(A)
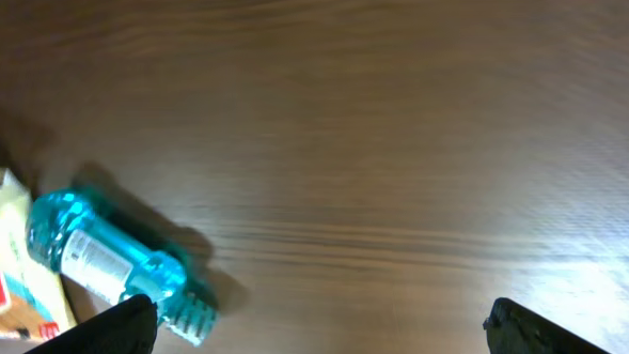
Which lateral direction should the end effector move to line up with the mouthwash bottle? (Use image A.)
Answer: left
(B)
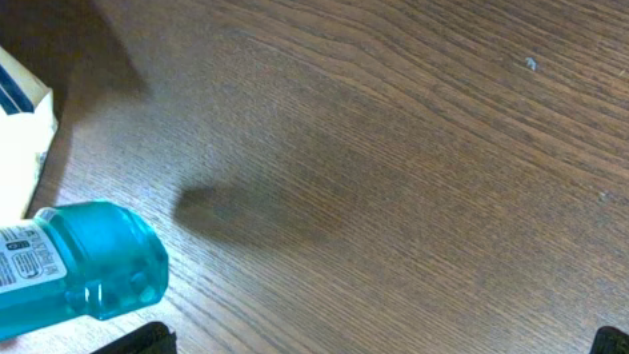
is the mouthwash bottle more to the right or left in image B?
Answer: left
